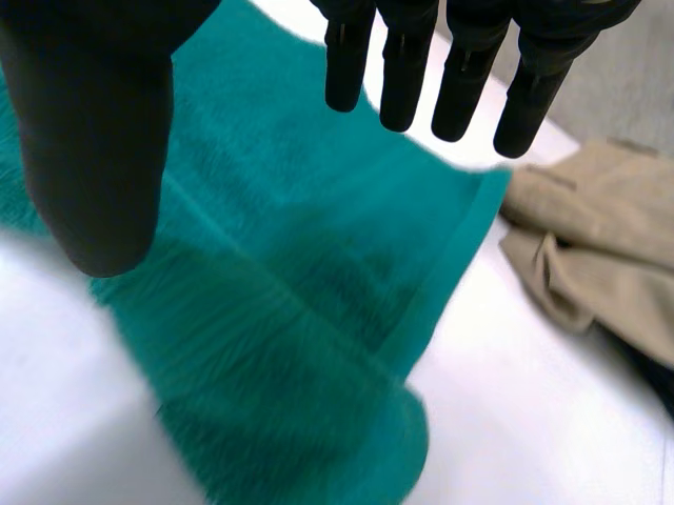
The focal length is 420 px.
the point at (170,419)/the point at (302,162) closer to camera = point at (170,419)
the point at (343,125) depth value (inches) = 11.4
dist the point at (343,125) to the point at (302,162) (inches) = 2.2
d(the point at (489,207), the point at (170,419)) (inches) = 9.5
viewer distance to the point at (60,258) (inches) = 6.0
